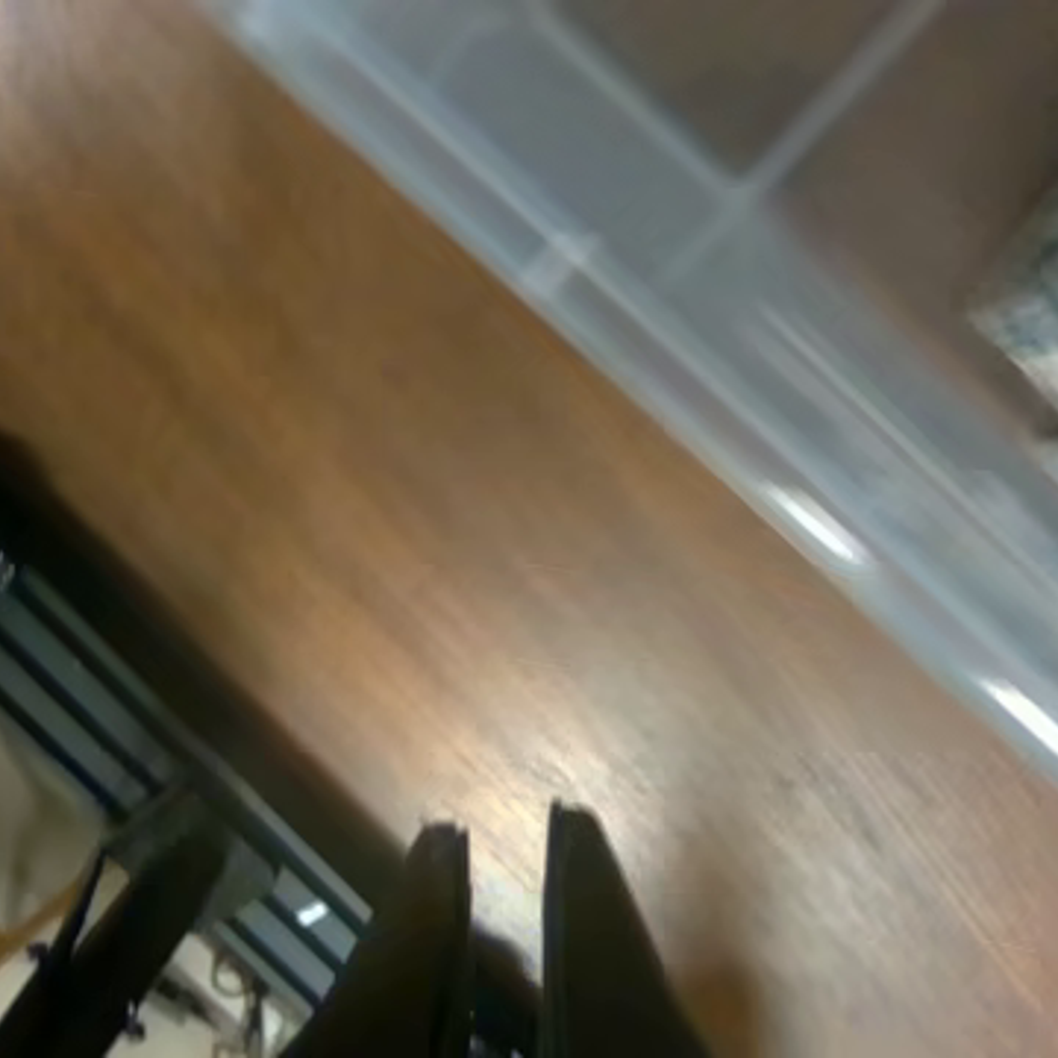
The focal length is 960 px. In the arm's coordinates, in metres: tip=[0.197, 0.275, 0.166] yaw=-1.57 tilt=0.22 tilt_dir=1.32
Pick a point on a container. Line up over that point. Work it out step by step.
Container: at (742, 174)
Going straight down, the gripper lands at: (614, 422)
Error right in the image ≈ 0.027 m
Error up in the image ≈ 0.062 m
Image right, in the arm's axes = (cos(yaw), sin(yaw)) = (cos(-1.57), sin(-1.57)) = (0.001, -1.000)
Image up, in the arm's axes = (-sin(yaw), cos(yaw)) = (1.000, 0.001)
Move = error right * image right + error up * image up = 0.027 * (0.001, -1.000) + 0.062 * (1.000, 0.001) = (0.062, -0.027) m
New position = tip + move = (0.197, 0.275) + (0.062, -0.027) = (0.259, 0.248) m
Length of the move = sqrt(0.062^2 + (-0.027)^2) = 0.068 m
Lined up before moving (within 0.02 m)? 0.068 >= 0.02, so no
